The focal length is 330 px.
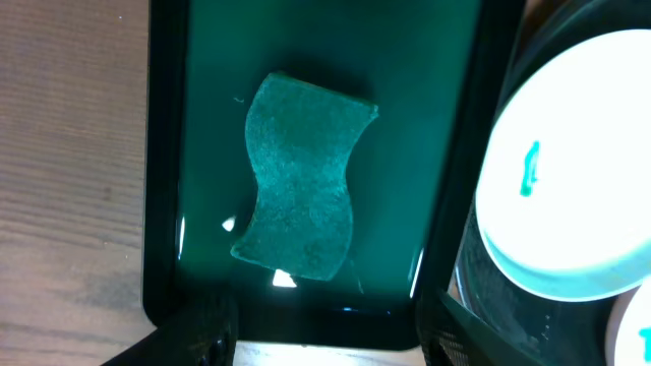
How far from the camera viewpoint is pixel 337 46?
0.663 feet

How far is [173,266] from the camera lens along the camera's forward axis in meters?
0.221

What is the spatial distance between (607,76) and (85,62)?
333 mm

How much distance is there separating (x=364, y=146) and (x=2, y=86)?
22.0 centimetres

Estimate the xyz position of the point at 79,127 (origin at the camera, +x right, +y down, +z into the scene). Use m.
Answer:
(-0.154, -0.035, 0.203)

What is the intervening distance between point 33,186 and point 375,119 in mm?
224

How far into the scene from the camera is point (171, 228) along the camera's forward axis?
21.0 cm

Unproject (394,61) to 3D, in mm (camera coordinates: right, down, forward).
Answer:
(42, -77, 207)

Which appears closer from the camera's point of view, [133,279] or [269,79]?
[269,79]

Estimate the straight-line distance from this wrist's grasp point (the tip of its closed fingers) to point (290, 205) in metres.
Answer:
0.107

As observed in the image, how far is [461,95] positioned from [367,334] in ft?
0.566

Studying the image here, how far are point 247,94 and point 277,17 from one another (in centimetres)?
4.8

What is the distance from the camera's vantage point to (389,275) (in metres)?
0.243

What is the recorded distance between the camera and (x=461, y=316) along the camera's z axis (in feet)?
0.235

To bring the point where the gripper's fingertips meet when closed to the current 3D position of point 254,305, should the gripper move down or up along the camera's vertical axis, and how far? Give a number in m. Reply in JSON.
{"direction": "down", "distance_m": 0.053}

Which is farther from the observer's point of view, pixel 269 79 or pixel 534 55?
pixel 534 55

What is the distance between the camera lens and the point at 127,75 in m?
0.198

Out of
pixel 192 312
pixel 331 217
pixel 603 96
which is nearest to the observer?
pixel 192 312

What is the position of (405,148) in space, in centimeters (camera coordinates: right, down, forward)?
(5.2, -2.3, 22.1)

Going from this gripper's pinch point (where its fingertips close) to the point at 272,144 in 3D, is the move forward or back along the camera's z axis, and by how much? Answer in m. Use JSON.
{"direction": "forward", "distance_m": 0.094}

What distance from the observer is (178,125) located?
0.199m

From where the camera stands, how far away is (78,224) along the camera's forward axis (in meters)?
0.217

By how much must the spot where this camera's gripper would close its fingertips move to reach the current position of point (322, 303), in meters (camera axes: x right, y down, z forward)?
(-0.003, 0.054, 0.147)

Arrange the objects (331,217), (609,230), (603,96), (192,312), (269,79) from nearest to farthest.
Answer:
(192,312), (269,79), (331,217), (603,96), (609,230)

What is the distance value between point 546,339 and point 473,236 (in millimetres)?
119

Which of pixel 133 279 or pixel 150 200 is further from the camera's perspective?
pixel 133 279

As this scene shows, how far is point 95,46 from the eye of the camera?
0.632 ft
